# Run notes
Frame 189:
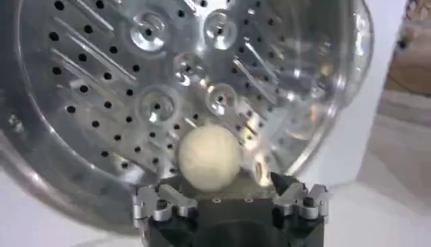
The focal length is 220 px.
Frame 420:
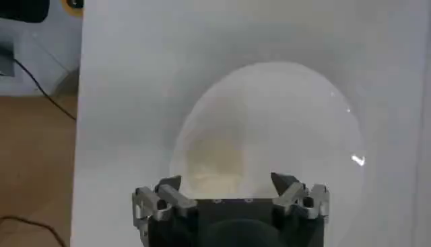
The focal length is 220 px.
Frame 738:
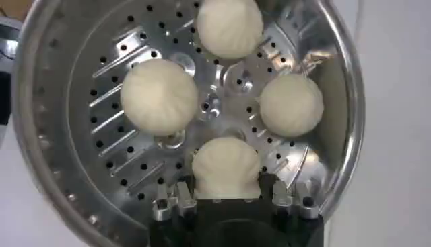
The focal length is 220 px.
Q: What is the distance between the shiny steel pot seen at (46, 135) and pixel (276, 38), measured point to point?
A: 25.9cm
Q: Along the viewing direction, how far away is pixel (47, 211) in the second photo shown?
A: 82.2cm
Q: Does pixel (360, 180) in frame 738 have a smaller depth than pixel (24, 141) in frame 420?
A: yes
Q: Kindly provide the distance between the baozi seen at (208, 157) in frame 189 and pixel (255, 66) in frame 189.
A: 12.3cm
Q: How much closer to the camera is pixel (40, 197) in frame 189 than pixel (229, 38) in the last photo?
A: 7.5cm
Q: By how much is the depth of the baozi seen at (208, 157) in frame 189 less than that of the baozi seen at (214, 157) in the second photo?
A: 7.6cm
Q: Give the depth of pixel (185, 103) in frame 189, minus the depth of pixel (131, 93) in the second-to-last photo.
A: -3.8cm
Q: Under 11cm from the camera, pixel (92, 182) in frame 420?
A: no
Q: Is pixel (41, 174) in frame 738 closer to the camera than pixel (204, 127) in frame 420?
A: yes
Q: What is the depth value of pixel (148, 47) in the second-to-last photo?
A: 28.4cm
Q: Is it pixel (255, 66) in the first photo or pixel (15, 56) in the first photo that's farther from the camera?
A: pixel (255, 66) in the first photo
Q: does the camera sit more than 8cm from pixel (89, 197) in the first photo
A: yes
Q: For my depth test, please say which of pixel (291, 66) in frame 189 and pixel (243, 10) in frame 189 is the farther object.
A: pixel (291, 66) in frame 189
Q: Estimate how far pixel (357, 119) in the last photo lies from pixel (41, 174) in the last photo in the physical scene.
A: 26.8cm
